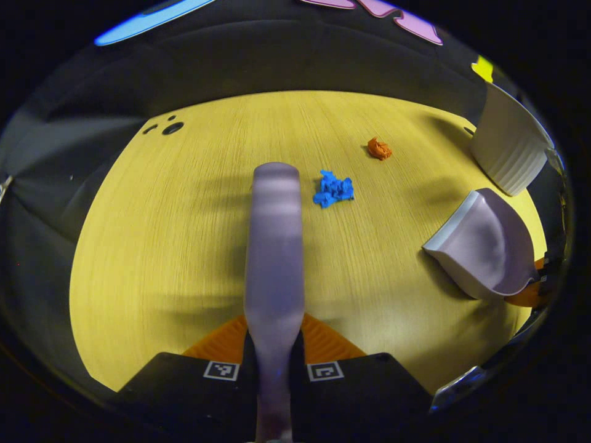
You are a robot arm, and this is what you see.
Q: Compute the depth of the spot at (109, 281) in camera coordinates.
A: 16.1 cm
Q: What's the depth of the spot at (186, 279) in this frame?
A: 17.4 cm
Q: how far the spot at (109, 281) from the spot at (133, 291)
A: 5.6 cm
Q: Is distance camera to the spot at (306, 193) smaller than 13 cm? Return a boolean.
A: false
Q: How far is the spot at (133, 291) from me, looking through this camera?
A: 16.0 cm
Q: What is the true 3D distance from the spot at (395, 135) to the spot at (345, 316)?
A: 33.6 cm
